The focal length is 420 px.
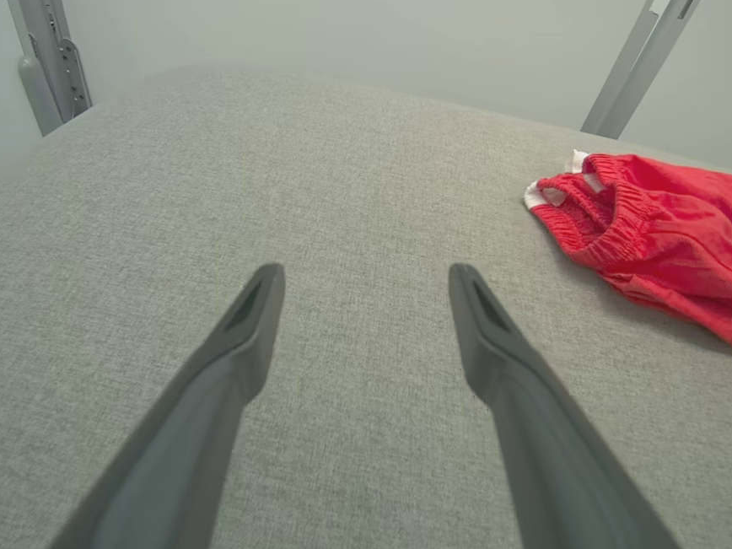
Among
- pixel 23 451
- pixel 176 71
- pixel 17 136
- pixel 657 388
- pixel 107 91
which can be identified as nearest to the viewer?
pixel 23 451

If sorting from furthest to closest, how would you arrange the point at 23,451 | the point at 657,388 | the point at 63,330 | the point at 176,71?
the point at 176,71, the point at 657,388, the point at 63,330, the point at 23,451

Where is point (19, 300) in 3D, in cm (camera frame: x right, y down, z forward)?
(-16.4, 1.3, 18.6)

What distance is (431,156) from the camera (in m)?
0.323

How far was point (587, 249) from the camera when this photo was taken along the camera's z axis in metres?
0.231

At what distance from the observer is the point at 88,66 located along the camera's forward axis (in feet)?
2.490

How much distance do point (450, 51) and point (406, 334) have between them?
2.080 ft

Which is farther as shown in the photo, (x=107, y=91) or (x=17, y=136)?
(x=107, y=91)

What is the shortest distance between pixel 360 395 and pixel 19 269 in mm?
183

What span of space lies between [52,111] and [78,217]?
0.666 metres

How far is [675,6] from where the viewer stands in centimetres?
59.3

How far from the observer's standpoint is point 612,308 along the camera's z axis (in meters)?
0.234

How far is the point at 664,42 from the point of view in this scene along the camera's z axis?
0.628m

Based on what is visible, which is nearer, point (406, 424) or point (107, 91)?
point (406, 424)

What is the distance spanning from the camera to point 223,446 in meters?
0.070

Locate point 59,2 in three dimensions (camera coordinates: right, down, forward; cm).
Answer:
(-55.4, -49.1, 67.5)

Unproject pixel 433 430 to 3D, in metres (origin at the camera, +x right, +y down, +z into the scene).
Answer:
(0.028, 0.066, 0.177)

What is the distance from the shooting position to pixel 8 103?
610 mm

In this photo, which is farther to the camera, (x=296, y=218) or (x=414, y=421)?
(x=296, y=218)

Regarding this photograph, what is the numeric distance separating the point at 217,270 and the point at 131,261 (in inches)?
1.78

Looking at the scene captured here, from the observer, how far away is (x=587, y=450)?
0.205 ft

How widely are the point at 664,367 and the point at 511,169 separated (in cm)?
17.9
